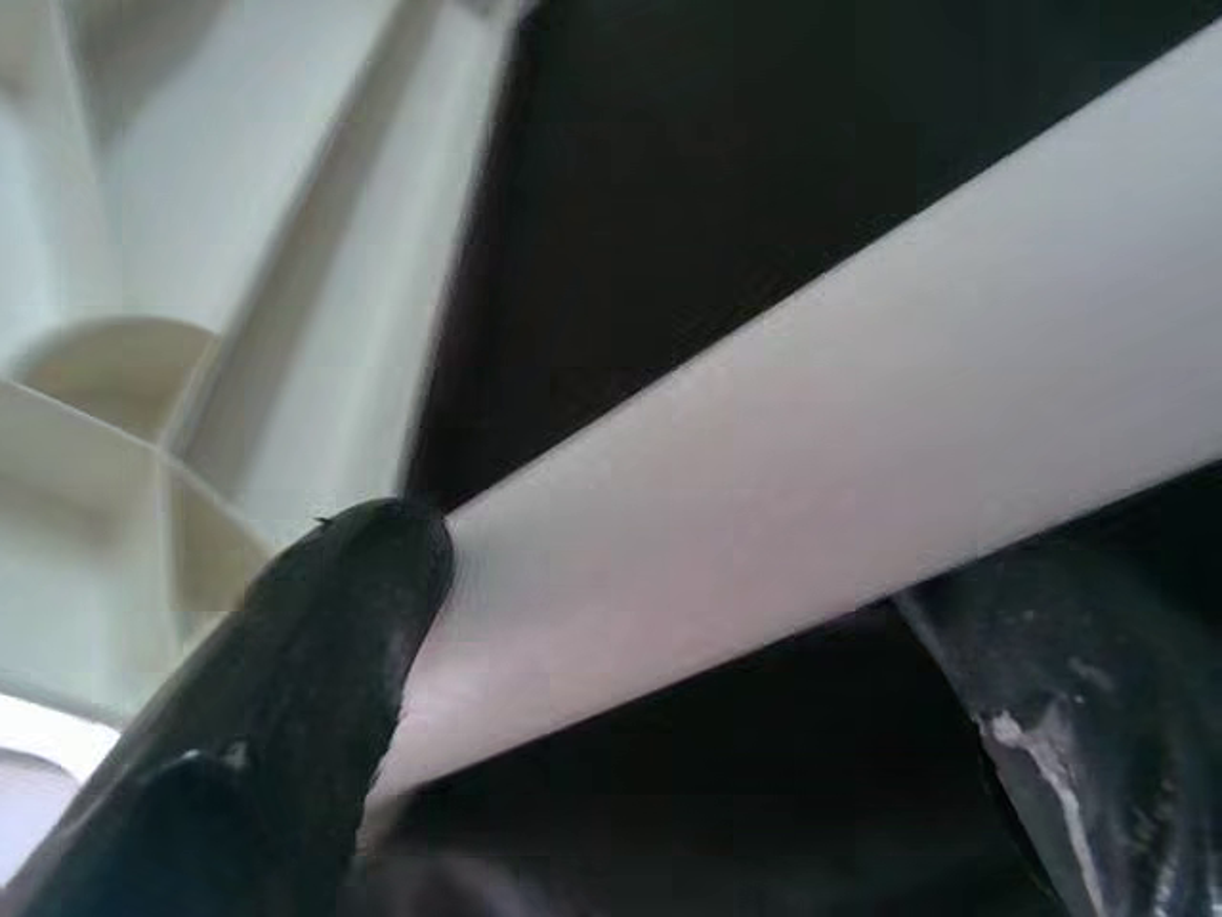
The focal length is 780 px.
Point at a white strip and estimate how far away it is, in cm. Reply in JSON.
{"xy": [1007, 367], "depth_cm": 6.7}
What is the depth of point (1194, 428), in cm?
6.3
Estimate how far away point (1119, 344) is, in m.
0.064
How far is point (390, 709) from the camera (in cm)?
7.6
